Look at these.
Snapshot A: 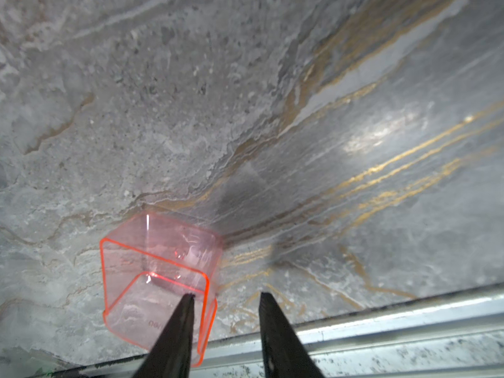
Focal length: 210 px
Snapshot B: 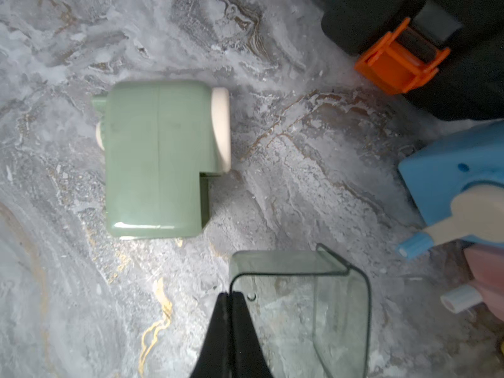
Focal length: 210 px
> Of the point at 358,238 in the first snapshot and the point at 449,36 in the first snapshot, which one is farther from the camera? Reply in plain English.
The point at 358,238 in the first snapshot.
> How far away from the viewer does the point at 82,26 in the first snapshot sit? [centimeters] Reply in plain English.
About 8.1 cm.
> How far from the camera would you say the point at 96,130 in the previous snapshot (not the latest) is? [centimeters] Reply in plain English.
Its depth is about 9.9 cm.
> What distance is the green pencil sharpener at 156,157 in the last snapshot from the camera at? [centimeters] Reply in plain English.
About 9.9 cm from the camera.
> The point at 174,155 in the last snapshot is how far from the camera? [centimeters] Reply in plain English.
10.0 cm or so.
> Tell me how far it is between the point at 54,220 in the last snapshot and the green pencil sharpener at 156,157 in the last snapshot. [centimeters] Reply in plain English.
I get 11.3 cm.
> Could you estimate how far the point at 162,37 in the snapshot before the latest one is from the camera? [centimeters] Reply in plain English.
I'd estimate 7.8 cm.
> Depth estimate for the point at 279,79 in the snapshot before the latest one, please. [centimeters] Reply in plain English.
Close to 7.8 cm.
